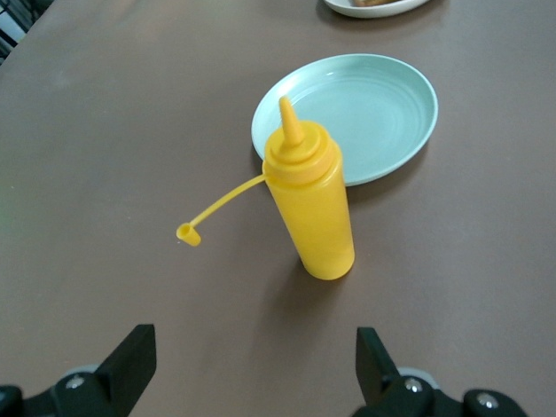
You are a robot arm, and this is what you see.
I'm checking: the spot at pixel (413,39) further than 200 millimetres from the camera?
=> yes
I want to know how far the yellow mustard bottle located at (310,204) is from the mint-green plate located at (369,110). Use mm.
=> Going straight from the yellow mustard bottle located at (310,204) to the mint-green plate located at (369,110) covers 234 millimetres.
hey which is further back, the mint-green plate located at (369,110) or the yellow mustard bottle located at (310,204)
=> Comparing the yellow mustard bottle located at (310,204) and the mint-green plate located at (369,110), the more distant object is the mint-green plate.
How far would I have to move to get from the spot at pixel (413,39) to the spot at pixel (123,91) in a straight line? Use mm.
=> The Euclidean distance from the spot at pixel (413,39) to the spot at pixel (123,91) measures 446 millimetres.
Tell me how far into the scene the spot at pixel (324,32) sits, measured from the camera. Use mm.
=> The distance from the camera to the spot at pixel (324,32) comes out to 508 millimetres.
Is the spot at pixel (82,101) more remote from the camera than the spot at pixel (138,350)?
=> yes
